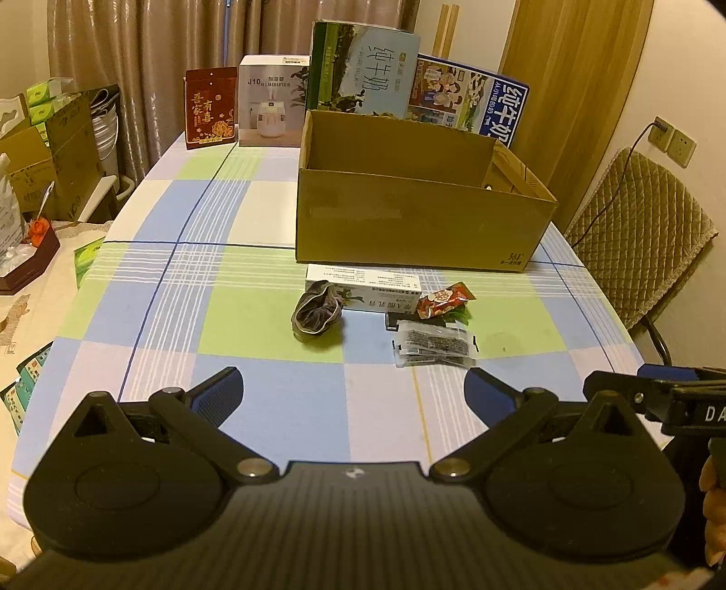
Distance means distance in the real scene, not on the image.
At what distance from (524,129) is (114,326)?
100.9cm

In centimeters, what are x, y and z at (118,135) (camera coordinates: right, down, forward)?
(-115.7, -74.8, 123.2)

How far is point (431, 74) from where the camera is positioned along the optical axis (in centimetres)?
60.2

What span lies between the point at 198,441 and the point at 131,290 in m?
0.370

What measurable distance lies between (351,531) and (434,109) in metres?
0.776

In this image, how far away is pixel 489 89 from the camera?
24.32 inches

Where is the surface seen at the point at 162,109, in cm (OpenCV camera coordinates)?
(-93.3, -86.6, 128.5)

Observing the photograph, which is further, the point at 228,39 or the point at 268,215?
the point at 228,39

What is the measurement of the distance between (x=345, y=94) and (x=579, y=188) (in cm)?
88.7

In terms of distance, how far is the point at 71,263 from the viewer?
1.930 ft

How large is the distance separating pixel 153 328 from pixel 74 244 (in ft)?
2.413

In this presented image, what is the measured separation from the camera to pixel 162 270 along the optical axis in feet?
1.248

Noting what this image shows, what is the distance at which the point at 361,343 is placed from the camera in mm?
352

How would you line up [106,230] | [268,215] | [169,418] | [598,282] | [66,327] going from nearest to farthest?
[169,418] → [66,327] → [268,215] → [106,230] → [598,282]

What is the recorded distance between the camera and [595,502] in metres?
0.040

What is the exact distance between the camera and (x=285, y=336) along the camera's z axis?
1.129ft

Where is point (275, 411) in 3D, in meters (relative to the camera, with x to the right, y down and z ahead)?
(-0.071, 0.111, 0.283)

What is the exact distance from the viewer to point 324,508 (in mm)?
49

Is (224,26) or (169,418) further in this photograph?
(224,26)

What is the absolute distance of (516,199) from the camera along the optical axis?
1.227 feet

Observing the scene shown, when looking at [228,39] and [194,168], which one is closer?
[194,168]

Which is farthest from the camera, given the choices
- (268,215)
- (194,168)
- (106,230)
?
(106,230)

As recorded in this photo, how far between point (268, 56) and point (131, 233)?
432 millimetres
